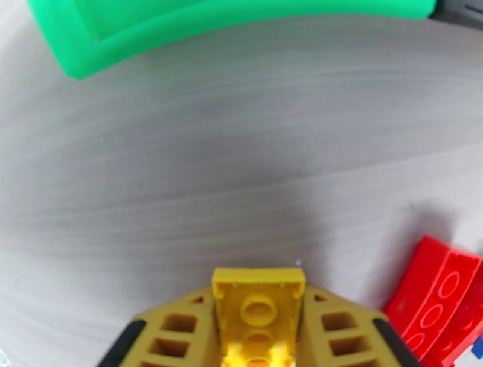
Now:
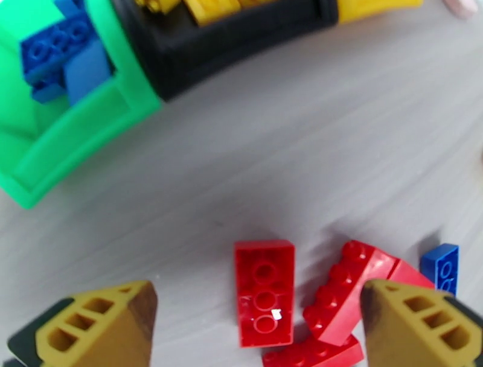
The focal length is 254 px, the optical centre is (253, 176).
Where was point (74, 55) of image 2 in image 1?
out of view
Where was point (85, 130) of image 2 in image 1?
out of view
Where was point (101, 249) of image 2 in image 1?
[207, 193]
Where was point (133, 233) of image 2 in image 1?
[288, 183]
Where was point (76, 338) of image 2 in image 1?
on the gripper
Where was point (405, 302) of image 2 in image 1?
on the gripper
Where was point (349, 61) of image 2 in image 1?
out of view
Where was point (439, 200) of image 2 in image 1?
out of view
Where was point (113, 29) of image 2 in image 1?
out of view
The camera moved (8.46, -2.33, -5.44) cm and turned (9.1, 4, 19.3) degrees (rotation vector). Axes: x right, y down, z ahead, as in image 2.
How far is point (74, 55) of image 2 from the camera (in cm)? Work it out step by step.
Match in image 1: out of view, so can't triangulate
Estimated depth ≈ 11.2 cm
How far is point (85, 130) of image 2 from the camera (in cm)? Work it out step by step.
Match in image 1: out of view, so can't triangulate
Estimated depth ≈ 10.8 cm
